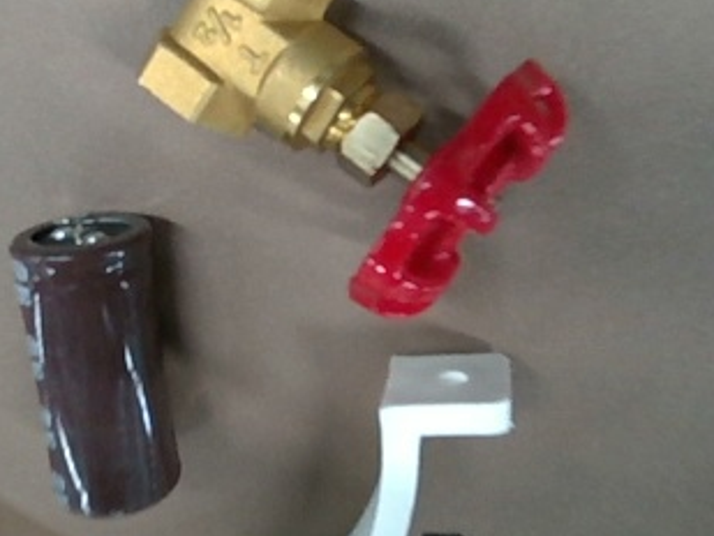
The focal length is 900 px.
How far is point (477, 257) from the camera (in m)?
0.191
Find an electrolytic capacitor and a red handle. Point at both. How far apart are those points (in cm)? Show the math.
Electrolytic capacitor: pixel (93, 359), depth ≈ 18.5 cm
Red handle: pixel (437, 218), depth ≈ 14.3 cm
Gap across the image ≈ 6.8 cm
Depth gap = 18.5 − 14.3 = 4.2 cm
Distance = √(gap across the image² + depth gap²) = √(6.8² + 4.2²) = 8.0 cm
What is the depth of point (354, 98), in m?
0.162
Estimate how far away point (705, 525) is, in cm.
20.2
